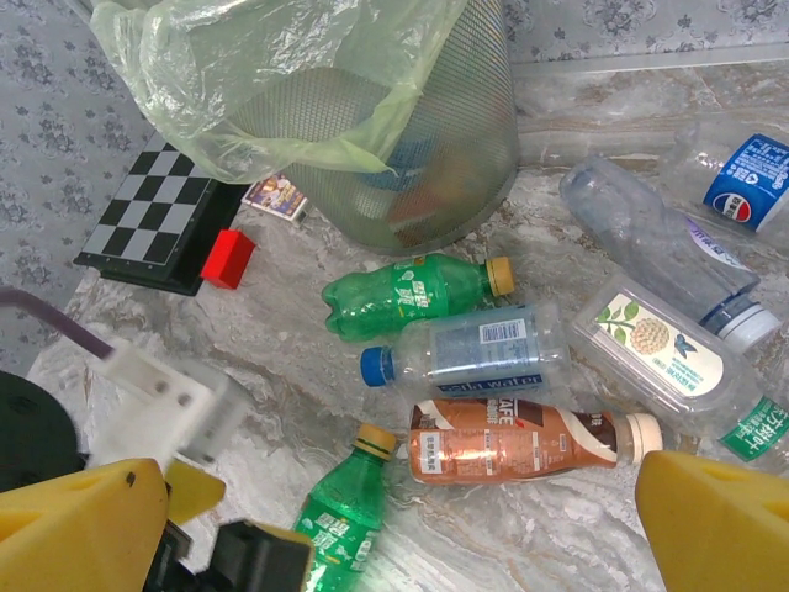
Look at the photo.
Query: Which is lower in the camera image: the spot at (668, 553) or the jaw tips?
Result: the spot at (668, 553)
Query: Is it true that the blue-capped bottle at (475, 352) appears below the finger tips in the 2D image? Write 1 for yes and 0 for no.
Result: 0
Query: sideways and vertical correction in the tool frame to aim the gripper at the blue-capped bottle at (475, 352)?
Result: right by 57 millimetres; down by 112 millimetres
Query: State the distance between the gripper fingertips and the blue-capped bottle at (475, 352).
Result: 260 millimetres
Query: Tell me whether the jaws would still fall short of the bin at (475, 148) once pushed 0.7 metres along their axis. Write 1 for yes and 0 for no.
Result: 0
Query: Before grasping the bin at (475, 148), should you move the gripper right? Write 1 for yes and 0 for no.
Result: 1
